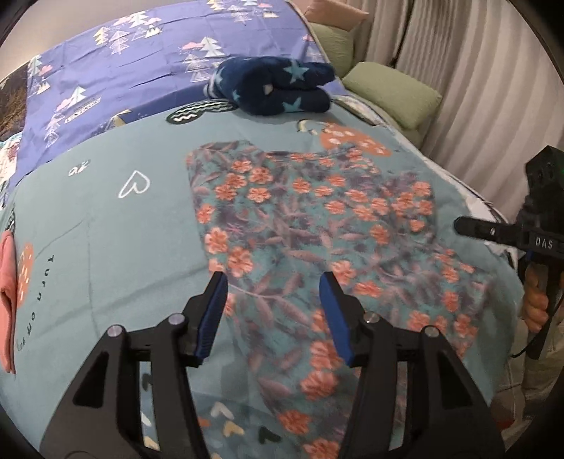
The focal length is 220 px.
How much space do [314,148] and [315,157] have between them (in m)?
0.04

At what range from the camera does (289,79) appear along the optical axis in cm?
31.9

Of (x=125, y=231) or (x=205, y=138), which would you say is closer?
(x=125, y=231)

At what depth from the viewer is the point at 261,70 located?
29.4 centimetres

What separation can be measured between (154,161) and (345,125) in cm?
35.3

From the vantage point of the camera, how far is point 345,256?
15.6 cm

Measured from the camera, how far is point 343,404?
0.308ft

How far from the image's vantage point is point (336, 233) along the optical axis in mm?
170

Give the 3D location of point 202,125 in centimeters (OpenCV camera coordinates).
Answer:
(-11.4, -15.8, 31.3)

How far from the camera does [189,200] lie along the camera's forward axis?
204mm

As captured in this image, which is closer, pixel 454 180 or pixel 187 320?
pixel 187 320

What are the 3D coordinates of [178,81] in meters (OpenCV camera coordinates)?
(-0.310, -0.463, 0.546)

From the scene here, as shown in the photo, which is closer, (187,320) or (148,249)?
(187,320)

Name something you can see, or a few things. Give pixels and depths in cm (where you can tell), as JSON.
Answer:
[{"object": "teal bedspread", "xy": [116, 247], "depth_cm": 16.0}, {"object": "small floral garment", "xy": [310, 226], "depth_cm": 17.5}, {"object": "purple sheet", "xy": [140, 59], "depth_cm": 54.2}, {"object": "pink cloth", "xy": [7, 296]}, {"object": "rolled navy star-print blanket", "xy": [275, 88], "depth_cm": 33.1}]

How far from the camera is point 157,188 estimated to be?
212mm

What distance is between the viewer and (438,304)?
13.1 cm

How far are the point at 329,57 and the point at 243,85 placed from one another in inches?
39.00

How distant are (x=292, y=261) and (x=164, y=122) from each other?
1.112 ft
